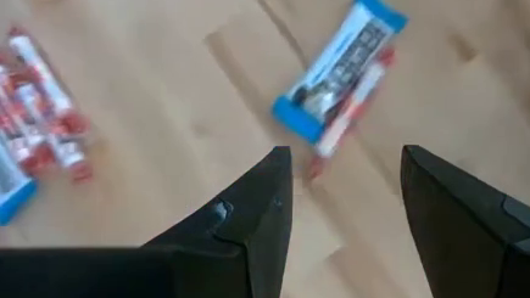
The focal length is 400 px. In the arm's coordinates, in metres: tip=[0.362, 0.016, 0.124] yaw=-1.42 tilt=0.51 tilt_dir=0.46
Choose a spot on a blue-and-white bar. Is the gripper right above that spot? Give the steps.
Blue-and-white bar: pixel (340, 66)
Spot straight below the gripper: (373, 157)
Gap right in the image ≈ -0.018 m
Gap up in the image ≈ 0.052 m
Image right, in the arm's axes = (cos(yaw), sin(yaw)) = (cos(-1.42), sin(-1.42)) = (0.150, -0.989)
Image up, in the arm's axes = (-sin(yaw), cos(yaw)) = (0.989, 0.150)
Move = gap right × image right + gap up × image up = -0.018 × (0.150, -0.989) + 0.052 × (0.989, 0.150) = (0.049, 0.026) m
New position = tip + move = (0.362, 0.016) + (0.049, 0.026) = (0.411, 0.042) m
Length of the move = √(0.049² + 0.026²) = 0.055 m
Lined up (within 0.02 m)? 0.055 ≥ 0.02, so no
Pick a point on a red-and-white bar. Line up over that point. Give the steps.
Red-and-white bar: pixel (358, 108)
Spot straight below the gripper: (373, 157)
Gap right in the image ≈ -0.009 m
Gap up in the image ≈ 0.028 m
Image right, in the arm's axes = (cos(yaw), sin(yaw)) = (cos(-1.42), sin(-1.42)) = (0.150, -0.989)
Image up, in the arm's axes = (-sin(yaw), cos(yaw)) = (0.989, 0.150)
Move = gap right × image right + gap up × image up = -0.009 × (0.150, -0.989) + 0.028 × (0.989, 0.150) = (0.026, 0.013) m
New position = tip + move = (0.362, 0.016) + (0.026, 0.013) = (0.388, 0.029) m
Length of the move = √(0.026² + 0.013²) = 0.029 m
Lined up already (within 0.02 m)? 0.029 ≥ 0.02, so no
